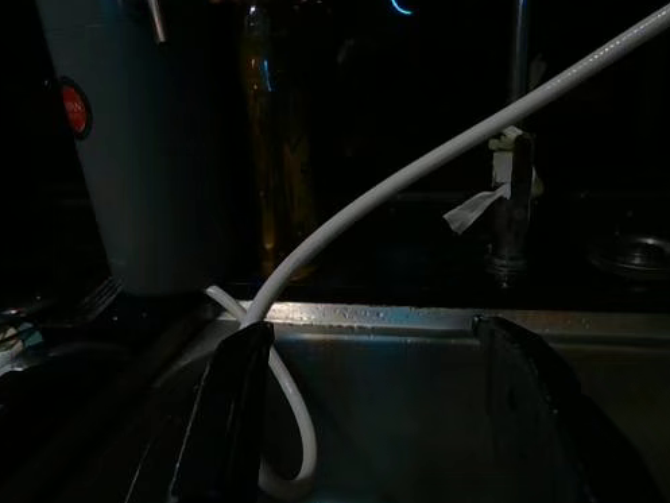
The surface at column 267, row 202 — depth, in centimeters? The surface at column 267, row 202 is at a depth of 46.4 centimeters.
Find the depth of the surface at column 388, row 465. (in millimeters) The camera sees the surface at column 388, row 465 at a depth of 472 millimeters.
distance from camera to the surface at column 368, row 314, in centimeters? Measured from the camera, the surface at column 368, row 314 is 44.6 centimeters away.
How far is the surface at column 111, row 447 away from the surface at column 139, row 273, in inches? The segment joining the surface at column 111, row 447 and the surface at column 139, row 273 has a length of 6.1 inches.
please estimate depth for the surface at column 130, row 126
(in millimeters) Seen from the camera, the surface at column 130, row 126 lies at a depth of 410 millimeters.
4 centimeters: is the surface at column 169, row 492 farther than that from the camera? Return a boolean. true
